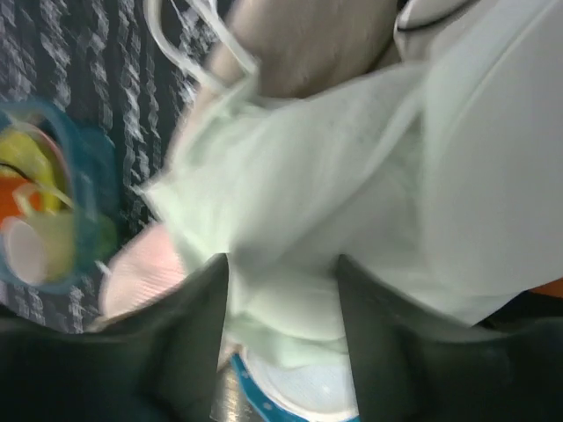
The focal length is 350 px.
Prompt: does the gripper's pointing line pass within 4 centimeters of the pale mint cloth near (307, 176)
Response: Yep

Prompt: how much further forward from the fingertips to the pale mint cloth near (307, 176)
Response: 1.3 inches

